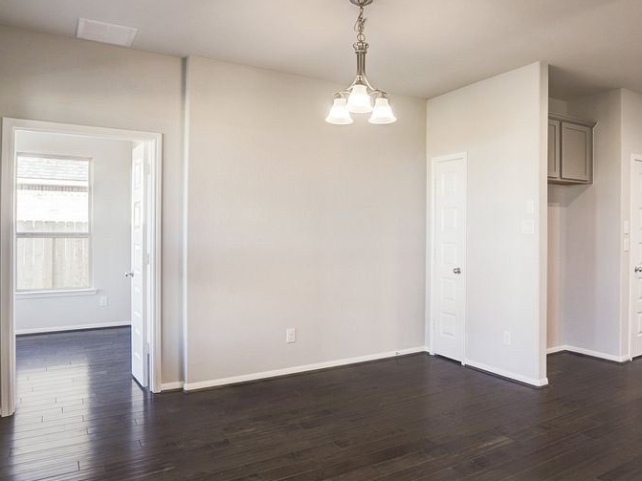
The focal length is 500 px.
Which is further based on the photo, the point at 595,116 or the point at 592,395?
the point at 595,116

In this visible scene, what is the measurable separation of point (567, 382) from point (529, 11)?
2.96 metres

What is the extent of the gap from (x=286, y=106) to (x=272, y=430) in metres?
2.67

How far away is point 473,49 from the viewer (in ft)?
12.1

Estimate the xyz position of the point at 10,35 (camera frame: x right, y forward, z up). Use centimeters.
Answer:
(-212, 357, 141)

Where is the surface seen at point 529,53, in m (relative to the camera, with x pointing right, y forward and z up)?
(1.62, 3.72, 1.46)

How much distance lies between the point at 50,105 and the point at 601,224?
496cm

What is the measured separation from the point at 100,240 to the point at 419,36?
5056mm

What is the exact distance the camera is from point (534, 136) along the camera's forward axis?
3969 mm

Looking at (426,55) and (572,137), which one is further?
(572,137)

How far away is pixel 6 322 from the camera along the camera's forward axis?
3.58m

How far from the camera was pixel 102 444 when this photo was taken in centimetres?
311

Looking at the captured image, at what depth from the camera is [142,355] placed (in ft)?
13.9

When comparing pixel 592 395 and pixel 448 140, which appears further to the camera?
pixel 448 140

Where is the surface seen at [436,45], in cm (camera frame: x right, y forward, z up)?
(87, 362, 145)

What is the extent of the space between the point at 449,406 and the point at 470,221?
1.81 meters

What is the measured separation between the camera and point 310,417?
3463mm

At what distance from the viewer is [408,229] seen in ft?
16.7

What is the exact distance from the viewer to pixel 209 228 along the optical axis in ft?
13.5

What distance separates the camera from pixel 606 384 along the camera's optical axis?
400 cm

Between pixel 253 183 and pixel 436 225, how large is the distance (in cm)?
198
